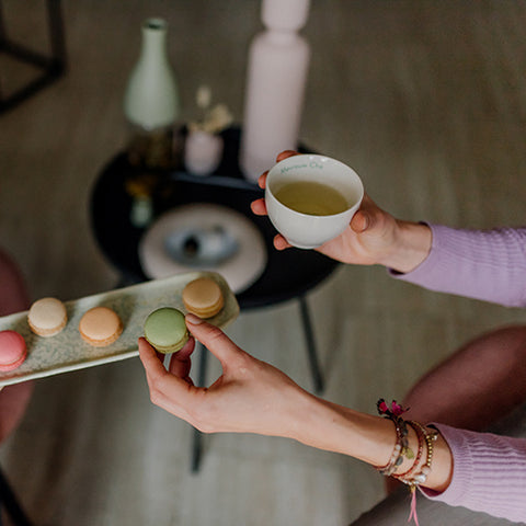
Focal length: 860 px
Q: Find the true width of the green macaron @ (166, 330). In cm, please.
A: I'd estimate 4.0 centimetres.
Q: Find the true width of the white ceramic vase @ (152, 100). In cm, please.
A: I'd estimate 9.1 centimetres.
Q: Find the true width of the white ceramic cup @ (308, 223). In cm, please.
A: I'd estimate 8.6 centimetres.
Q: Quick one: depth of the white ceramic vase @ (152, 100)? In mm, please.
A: I'd say 1428 millimetres.
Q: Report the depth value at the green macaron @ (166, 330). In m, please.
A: I'd say 0.769 metres.
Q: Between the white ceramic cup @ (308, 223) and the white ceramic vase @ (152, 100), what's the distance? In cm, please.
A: Roughly 74.2 centimetres in a straight line.
